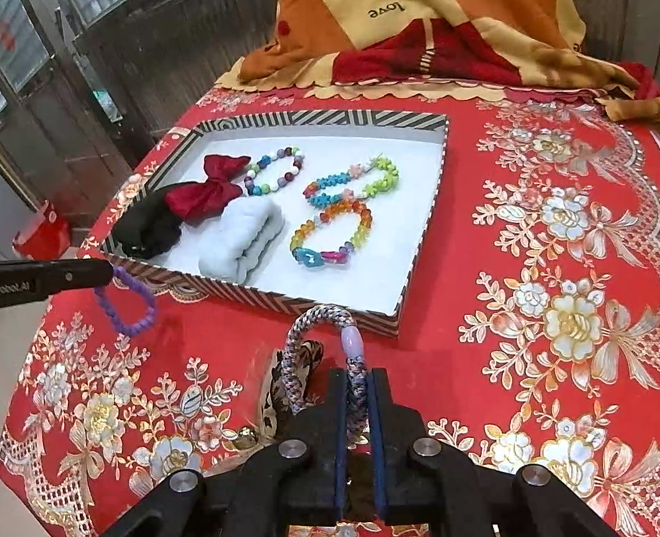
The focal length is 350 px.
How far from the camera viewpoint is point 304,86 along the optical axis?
49.1 centimetres

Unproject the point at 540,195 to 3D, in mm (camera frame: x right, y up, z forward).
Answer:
(193, 71, 279)

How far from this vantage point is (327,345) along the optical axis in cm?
24.4

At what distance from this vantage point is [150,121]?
107.8 cm

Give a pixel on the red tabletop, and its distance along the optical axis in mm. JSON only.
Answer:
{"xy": [574, 227], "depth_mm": 250}

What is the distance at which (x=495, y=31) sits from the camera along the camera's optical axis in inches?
14.77

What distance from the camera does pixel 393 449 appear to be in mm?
72

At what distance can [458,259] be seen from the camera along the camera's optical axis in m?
0.261

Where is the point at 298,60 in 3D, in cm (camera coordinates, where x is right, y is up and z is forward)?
(-5.7, 34.7, 51.0)

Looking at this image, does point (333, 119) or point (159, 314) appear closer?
point (159, 314)

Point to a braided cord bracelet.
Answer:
(323,327)

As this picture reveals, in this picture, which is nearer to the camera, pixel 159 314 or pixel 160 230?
pixel 159 314

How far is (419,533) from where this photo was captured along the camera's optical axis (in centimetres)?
15.8

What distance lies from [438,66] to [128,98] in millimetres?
1099

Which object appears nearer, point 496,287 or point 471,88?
point 496,287

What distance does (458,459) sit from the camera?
0.063 metres

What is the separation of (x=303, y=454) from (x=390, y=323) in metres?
0.149

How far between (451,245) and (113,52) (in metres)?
1.212

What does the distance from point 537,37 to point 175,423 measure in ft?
2.155
